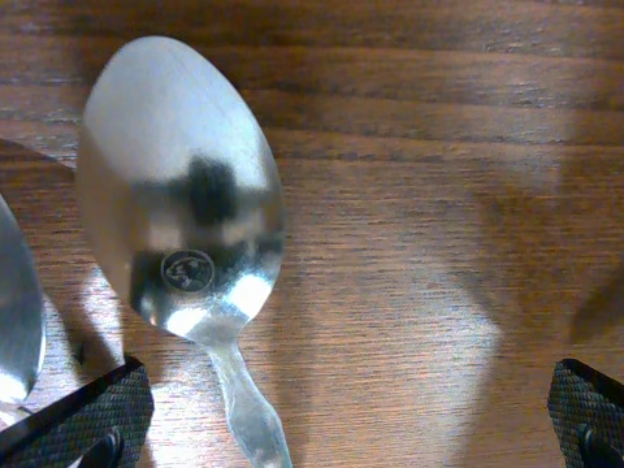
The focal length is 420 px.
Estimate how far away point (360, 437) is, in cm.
12.2
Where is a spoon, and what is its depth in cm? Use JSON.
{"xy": [177, 181], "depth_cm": 5.7}
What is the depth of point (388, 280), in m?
0.086
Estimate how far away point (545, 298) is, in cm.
9.3
